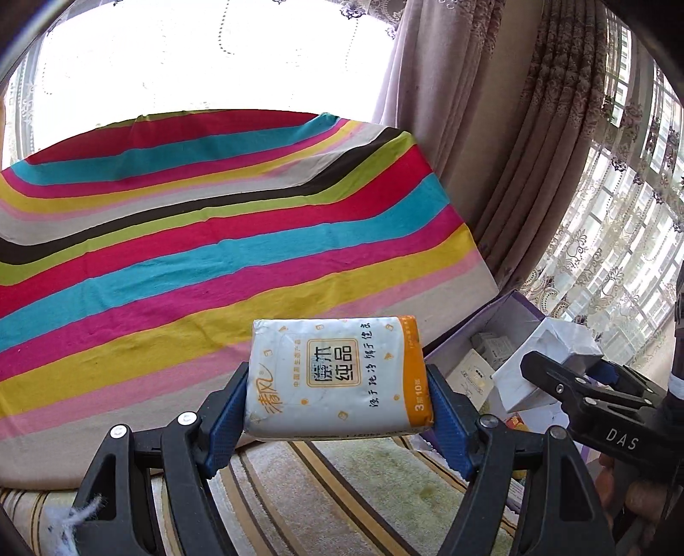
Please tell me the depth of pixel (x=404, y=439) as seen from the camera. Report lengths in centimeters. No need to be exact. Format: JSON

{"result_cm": 17}

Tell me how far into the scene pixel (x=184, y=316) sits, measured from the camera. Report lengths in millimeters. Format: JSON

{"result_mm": 209}

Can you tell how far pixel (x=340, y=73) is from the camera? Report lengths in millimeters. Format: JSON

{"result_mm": 522}

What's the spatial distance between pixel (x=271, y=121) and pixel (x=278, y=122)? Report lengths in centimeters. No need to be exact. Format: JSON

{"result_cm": 2}

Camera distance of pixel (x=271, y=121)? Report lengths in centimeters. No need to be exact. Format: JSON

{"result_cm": 53}

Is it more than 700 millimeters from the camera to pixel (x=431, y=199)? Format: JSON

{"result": false}

